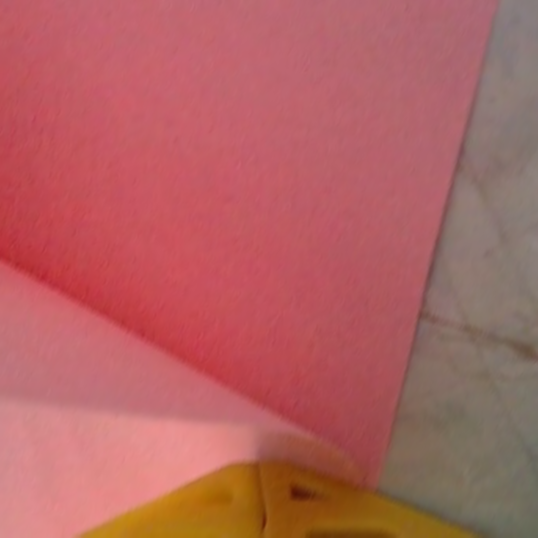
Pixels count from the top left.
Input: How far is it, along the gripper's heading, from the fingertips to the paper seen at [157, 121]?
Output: ~0.8 centimetres.
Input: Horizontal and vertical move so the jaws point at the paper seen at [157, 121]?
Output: 1.4 centimetres left, 5.5 centimetres up.
